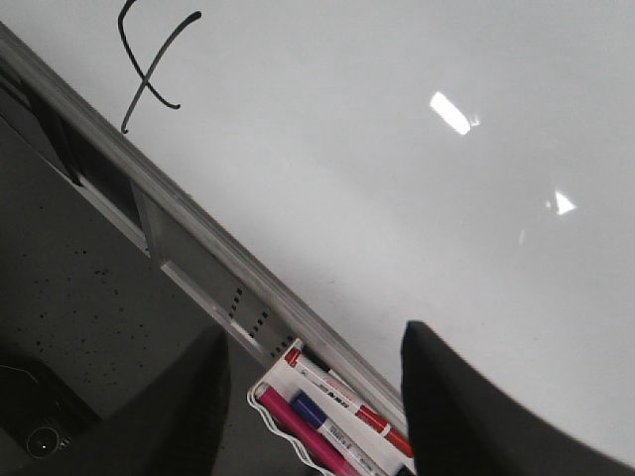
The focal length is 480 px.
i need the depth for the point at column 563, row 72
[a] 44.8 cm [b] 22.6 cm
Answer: b
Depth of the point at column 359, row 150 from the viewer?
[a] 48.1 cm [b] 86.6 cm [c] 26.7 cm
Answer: c
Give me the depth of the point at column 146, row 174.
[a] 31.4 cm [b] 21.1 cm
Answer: a
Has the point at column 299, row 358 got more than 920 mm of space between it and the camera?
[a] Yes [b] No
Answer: b
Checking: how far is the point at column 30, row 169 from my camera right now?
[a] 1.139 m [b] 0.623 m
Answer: a
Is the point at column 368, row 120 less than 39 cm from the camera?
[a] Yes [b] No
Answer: a
